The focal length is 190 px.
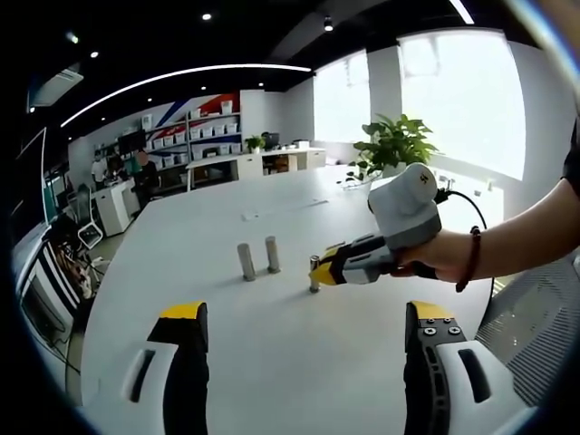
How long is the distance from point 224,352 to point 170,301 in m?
0.145

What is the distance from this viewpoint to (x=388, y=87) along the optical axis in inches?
87.12

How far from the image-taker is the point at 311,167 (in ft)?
11.530

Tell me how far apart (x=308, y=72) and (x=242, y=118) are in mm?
2183

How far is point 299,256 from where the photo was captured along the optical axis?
0.375 meters

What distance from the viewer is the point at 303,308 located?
25.5 cm

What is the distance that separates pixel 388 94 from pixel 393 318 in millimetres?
3157

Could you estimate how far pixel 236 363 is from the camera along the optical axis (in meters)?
0.169

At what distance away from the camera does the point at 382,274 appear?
0.205 m

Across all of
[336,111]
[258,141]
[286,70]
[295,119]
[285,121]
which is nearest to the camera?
[258,141]

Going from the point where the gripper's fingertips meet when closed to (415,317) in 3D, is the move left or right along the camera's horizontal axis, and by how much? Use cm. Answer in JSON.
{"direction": "right", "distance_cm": 5.5}

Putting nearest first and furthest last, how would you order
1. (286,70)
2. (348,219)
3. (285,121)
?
1. (348,219)
2. (286,70)
3. (285,121)

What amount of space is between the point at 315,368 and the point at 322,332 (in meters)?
0.054

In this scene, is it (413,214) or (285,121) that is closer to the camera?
(413,214)

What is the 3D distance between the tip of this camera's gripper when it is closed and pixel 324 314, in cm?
14.8

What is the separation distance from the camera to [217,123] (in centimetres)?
431.0

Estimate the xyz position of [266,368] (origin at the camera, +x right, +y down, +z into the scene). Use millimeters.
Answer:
(-40, 167, 167)

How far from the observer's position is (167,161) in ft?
12.915

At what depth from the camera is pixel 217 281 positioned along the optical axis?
30.6cm

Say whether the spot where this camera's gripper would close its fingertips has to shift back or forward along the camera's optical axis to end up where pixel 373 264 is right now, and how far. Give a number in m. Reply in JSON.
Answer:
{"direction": "forward", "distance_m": 0.080}

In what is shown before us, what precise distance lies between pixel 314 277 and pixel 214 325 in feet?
0.527

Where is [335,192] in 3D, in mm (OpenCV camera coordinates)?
(137, -113, 763)

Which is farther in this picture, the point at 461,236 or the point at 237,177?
the point at 237,177

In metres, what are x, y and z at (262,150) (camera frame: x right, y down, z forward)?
(-0.744, -1.315, 3.404)

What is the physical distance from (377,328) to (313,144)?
4.717m

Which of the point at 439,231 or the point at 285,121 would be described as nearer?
the point at 439,231

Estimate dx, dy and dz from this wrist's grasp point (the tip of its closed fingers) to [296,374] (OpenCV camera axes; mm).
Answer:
(-9, 111, 45)
